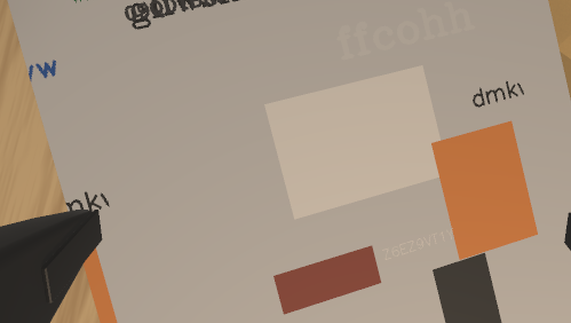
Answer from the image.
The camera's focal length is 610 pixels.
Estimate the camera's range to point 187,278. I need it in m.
0.236 m.
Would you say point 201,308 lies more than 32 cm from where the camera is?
No.
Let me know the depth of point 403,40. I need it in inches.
9.7 in.
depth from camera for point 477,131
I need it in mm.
252 mm.
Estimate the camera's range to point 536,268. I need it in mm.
257 mm.
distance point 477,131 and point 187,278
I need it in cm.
13.2 cm.
